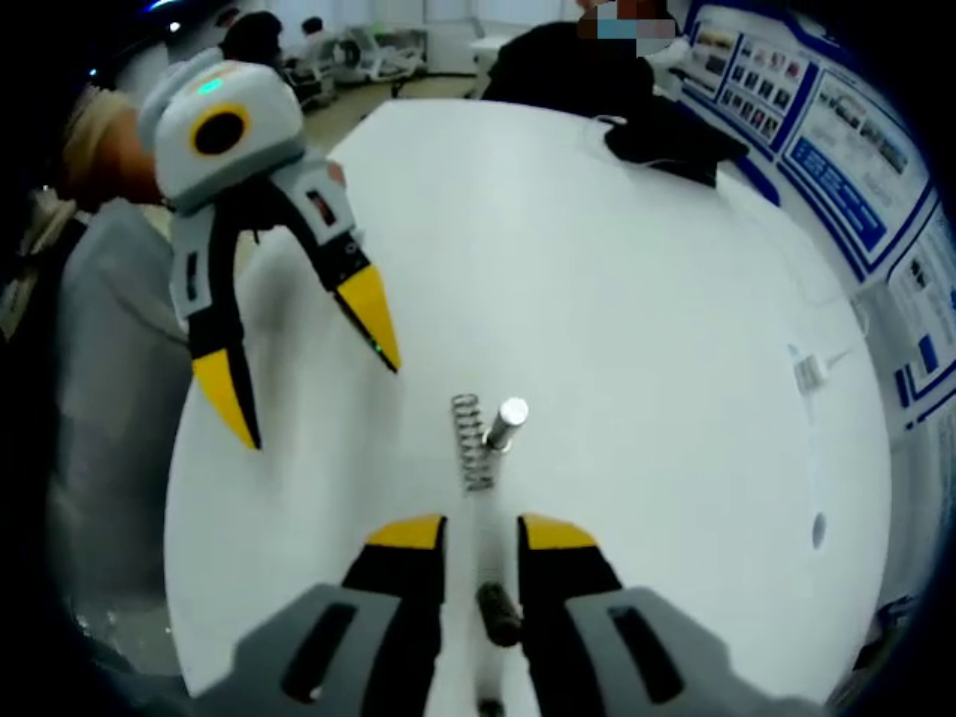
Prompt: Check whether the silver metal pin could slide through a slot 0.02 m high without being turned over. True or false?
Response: False.

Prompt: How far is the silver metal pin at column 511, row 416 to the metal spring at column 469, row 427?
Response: 0.059 m.

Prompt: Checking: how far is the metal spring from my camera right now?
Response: 0.174 m.

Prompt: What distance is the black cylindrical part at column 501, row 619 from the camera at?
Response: 0.091 m.

